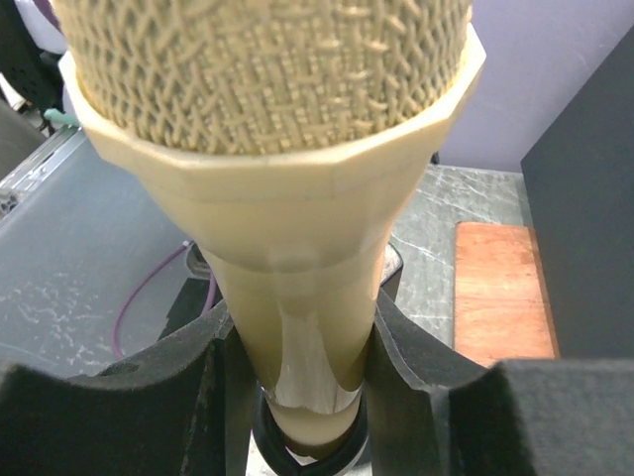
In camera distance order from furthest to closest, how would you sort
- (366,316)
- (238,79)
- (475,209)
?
(475,209) → (366,316) → (238,79)

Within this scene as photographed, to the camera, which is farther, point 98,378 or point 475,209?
point 475,209

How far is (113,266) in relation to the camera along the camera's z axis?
0.630 meters

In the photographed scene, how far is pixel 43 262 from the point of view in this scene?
64.9 centimetres

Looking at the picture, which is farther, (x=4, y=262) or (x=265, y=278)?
(x=4, y=262)

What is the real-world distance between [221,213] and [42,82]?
512 millimetres

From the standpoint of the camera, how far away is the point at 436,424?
0.048 metres

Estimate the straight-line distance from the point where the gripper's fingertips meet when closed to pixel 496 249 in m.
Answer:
0.481

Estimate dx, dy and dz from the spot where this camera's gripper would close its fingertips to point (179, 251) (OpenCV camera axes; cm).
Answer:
(-19.8, 0.1, 48.3)

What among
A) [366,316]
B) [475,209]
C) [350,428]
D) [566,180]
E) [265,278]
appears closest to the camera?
[265,278]

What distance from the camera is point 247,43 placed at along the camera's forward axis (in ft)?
0.154

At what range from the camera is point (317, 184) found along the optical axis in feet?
0.189

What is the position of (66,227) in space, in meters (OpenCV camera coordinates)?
(-0.402, -0.017, 0.697)

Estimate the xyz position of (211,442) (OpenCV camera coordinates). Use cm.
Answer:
(-2.1, 4.0, 8.5)

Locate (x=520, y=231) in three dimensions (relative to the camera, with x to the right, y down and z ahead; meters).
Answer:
(0.279, -0.009, 0.580)

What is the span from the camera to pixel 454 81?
6.1 cm

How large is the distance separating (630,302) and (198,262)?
506 mm

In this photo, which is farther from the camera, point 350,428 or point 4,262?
point 4,262

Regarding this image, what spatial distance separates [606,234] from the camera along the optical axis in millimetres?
428

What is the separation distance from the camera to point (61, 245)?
669 mm

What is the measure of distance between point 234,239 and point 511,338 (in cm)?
48.7

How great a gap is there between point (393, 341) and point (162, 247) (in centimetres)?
60.5

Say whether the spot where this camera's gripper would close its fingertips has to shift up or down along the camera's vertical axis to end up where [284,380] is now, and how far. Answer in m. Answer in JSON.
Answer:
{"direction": "down", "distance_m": 0.019}

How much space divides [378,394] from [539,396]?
0.231 ft

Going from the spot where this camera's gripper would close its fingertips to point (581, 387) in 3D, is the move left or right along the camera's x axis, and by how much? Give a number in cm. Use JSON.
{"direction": "right", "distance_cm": 2.2}

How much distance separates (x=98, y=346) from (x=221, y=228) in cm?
55.5

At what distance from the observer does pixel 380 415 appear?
3.80 inches
